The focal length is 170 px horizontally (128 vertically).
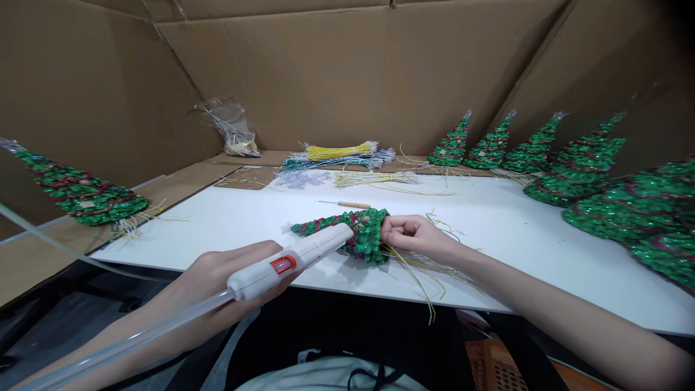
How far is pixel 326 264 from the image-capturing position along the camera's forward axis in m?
0.256

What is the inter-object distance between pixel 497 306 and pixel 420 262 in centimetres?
9.8

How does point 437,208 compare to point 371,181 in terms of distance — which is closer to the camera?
point 437,208

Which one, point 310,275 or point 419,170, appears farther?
point 419,170

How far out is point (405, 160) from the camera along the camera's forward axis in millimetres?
566

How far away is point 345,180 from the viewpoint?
18.22 inches

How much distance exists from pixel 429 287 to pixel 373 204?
0.209 meters

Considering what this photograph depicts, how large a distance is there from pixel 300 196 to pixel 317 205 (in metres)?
0.065

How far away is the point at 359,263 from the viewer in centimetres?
25.5

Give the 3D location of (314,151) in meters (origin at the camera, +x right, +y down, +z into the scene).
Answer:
(-0.101, -0.198, 0.560)

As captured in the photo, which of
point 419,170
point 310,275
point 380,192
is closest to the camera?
point 310,275

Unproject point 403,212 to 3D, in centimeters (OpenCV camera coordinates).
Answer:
(11.8, 4.2, 34.6)

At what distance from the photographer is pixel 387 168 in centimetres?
53.3

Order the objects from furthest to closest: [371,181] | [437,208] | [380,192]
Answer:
[371,181], [380,192], [437,208]

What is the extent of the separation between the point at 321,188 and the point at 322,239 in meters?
0.313

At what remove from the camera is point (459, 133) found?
1.599ft

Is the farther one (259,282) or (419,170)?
(419,170)

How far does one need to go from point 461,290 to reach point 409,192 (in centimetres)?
26.5

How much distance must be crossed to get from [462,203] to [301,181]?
40.1 cm

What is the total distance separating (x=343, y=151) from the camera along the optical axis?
56.2 cm

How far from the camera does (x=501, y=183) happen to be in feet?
1.486

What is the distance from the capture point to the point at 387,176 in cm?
47.4

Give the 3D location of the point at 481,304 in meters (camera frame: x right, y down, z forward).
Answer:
(0.165, 0.174, 0.206)
